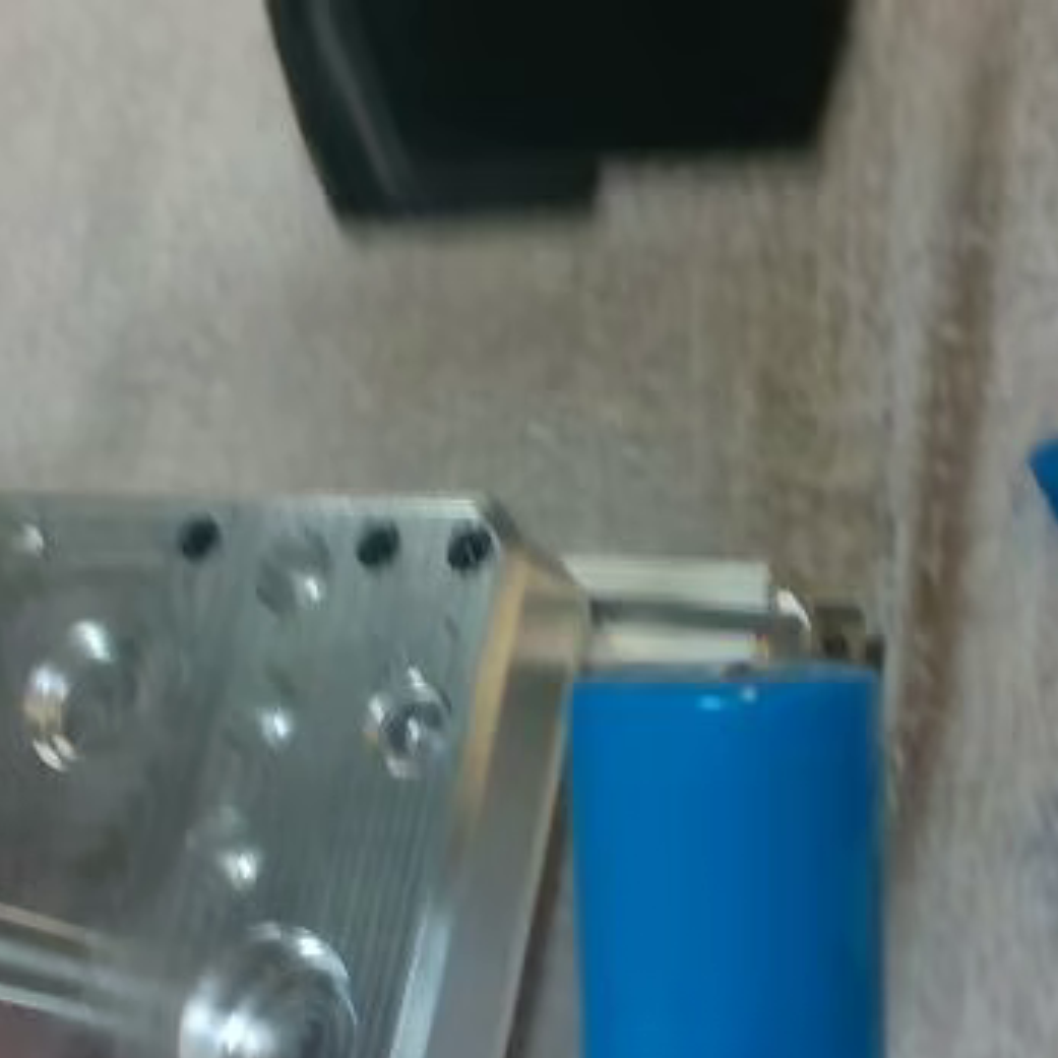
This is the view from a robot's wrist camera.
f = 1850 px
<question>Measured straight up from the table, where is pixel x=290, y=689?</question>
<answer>Approximately 2 inches.</answer>
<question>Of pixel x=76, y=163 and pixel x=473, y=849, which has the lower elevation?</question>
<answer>Pixel x=76, y=163.</answer>
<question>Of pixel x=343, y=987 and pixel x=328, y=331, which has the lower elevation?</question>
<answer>Pixel x=328, y=331.</answer>
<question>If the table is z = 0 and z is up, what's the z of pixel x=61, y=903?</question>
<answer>Approximately 2 inches.</answer>
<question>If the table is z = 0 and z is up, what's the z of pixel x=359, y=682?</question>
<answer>Approximately 2 inches.</answer>
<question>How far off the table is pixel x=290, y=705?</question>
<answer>Approximately 2 inches.</answer>
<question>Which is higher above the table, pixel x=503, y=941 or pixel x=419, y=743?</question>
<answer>Pixel x=419, y=743.</answer>
